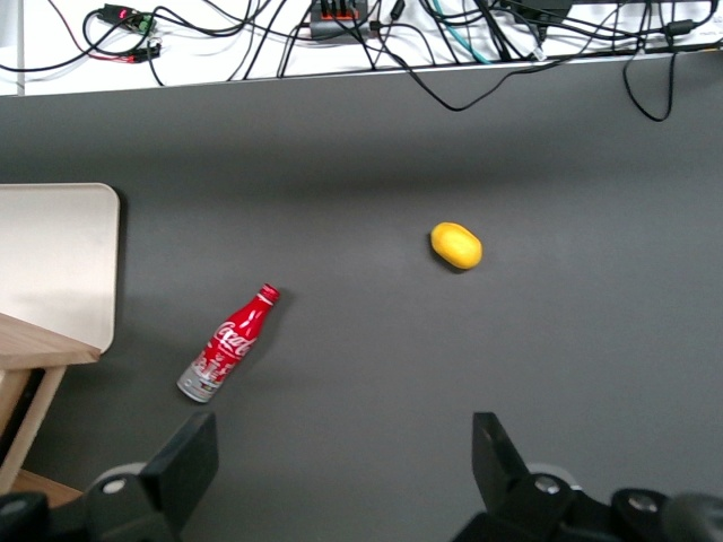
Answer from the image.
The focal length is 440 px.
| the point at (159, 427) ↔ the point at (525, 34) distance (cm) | 85.4 |
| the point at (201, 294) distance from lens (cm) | 67.0 |
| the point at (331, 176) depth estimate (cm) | 68.9 |
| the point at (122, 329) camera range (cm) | 66.5 |
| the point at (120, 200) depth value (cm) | 68.5 |
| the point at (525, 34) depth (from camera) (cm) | 71.4 |
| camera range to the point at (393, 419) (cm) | 65.2 |
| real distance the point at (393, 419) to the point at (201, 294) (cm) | 35.0 |
